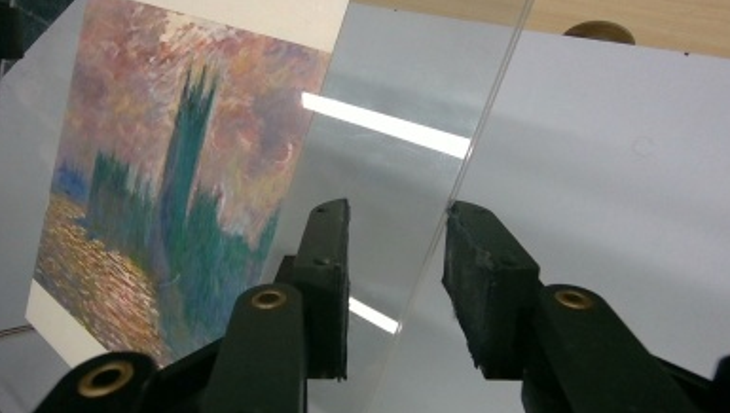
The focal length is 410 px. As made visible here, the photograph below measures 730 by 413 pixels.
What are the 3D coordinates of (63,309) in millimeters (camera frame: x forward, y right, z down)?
(195, -144, 50)

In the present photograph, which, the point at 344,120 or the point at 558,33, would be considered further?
the point at 558,33

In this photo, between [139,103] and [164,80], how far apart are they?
0.053ft

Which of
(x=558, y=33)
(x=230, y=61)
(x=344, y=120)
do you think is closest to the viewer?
(x=344, y=120)

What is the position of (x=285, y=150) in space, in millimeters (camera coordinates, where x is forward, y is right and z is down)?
(149, -29, -20)

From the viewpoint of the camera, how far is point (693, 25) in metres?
0.278

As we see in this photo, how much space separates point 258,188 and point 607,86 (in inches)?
8.75

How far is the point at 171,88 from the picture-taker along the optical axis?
0.171 metres

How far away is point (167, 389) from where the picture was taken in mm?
61

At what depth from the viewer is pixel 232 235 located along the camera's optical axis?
0.161 metres

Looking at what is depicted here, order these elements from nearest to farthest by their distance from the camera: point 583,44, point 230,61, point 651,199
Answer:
1. point 230,61
2. point 651,199
3. point 583,44

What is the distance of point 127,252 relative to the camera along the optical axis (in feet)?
0.589

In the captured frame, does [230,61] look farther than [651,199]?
No

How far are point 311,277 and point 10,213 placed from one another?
0.713 feet

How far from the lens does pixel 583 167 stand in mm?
236

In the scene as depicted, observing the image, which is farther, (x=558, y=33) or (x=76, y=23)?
(x=558, y=33)

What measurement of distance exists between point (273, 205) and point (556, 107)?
0.195m

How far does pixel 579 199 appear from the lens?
0.229 meters

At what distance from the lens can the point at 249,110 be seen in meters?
0.158

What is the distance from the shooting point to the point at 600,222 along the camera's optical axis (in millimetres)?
221

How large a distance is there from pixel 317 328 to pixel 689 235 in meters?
0.216

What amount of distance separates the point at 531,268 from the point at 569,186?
0.184 meters

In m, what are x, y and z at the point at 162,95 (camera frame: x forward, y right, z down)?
(0.172, -0.085, -0.047)
